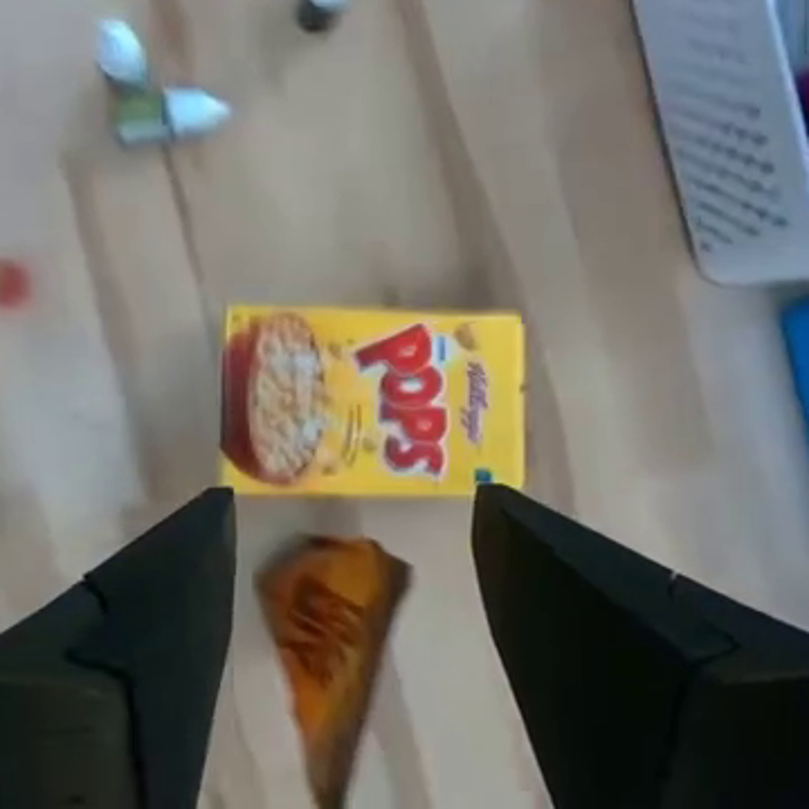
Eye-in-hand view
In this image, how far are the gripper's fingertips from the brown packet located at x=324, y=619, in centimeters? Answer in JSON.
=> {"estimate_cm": 15.5}
